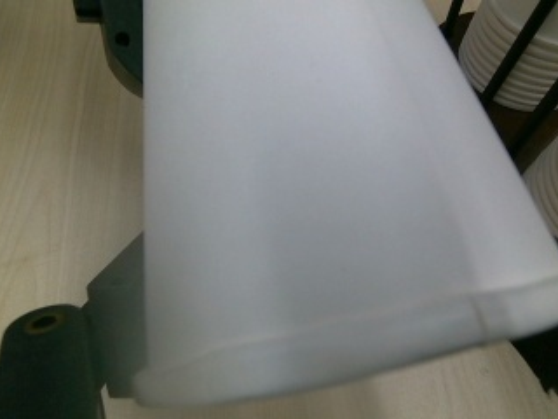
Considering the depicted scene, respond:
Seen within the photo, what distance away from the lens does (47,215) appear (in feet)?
0.671

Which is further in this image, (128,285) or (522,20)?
(522,20)

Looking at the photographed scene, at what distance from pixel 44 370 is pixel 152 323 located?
1.7 centimetres

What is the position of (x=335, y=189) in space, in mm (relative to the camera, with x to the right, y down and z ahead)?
(10, -3, 64)

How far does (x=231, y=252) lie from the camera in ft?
0.206

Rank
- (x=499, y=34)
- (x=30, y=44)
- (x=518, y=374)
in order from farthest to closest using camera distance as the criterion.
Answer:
(x=30, y=44) → (x=499, y=34) → (x=518, y=374)

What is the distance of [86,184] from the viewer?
8.39 inches

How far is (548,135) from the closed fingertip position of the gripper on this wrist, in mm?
171

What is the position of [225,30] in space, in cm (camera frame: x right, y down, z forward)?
(-1.0, -3.5, 7.6)

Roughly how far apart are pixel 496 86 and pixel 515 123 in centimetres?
2.8

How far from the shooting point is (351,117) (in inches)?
2.71

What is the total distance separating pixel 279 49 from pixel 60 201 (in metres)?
0.181

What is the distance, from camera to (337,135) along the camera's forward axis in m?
0.068

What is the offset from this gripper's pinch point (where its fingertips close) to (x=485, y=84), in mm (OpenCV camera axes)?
(104, -80, 99)

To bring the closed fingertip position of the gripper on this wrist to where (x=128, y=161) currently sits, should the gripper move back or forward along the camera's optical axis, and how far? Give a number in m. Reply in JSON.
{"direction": "forward", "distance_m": 0.108}

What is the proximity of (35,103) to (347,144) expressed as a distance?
9.67 inches

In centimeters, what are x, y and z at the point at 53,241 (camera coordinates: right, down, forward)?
(-11.4, 1.6, 19.8)

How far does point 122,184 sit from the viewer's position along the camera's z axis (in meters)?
0.212

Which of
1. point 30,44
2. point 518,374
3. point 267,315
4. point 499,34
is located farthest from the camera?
point 30,44

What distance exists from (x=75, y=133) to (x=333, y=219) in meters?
0.216

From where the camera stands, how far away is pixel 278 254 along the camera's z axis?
0.061 m

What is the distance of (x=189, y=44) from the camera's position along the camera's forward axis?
7.7 cm

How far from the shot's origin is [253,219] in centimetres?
6.4

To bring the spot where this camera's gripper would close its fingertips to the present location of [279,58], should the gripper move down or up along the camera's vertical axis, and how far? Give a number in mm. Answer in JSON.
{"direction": "up", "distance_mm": 37}

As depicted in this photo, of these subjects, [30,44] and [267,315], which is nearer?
[267,315]

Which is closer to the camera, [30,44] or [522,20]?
[522,20]

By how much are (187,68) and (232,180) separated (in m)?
0.027
